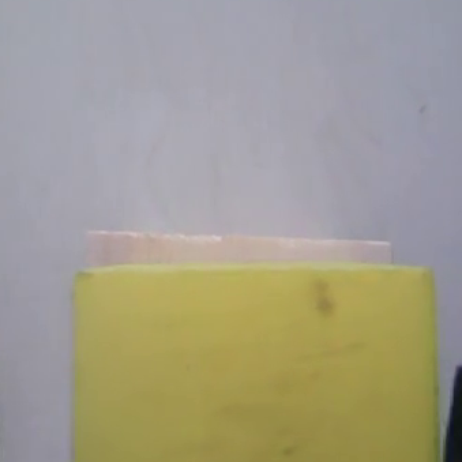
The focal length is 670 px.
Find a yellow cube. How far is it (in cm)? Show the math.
Position in the image: (252, 428)
Edge pixels: (74, 424), (438, 424)
Span in pixels = 438 − 74 = 364 px
Actual span ≈ 5.8 cm
Depth = focal length × actual span ÷ span in pixels = 670 × 5.8 ÷ 364 = 10.7 cm
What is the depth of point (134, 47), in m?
0.249
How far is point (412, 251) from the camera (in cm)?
24.7
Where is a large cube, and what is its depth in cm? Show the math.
Position in the image: (239, 247)
Edge pixels: (87, 249), (391, 249)
Span in pixels = 391 − 87 = 304 px
Actual span ≈ 7.8 cm
Depth = focal length × actual span ÷ span in pixels = 670 × 7.8 ÷ 304 = 17.2 cm
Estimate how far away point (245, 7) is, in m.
0.249
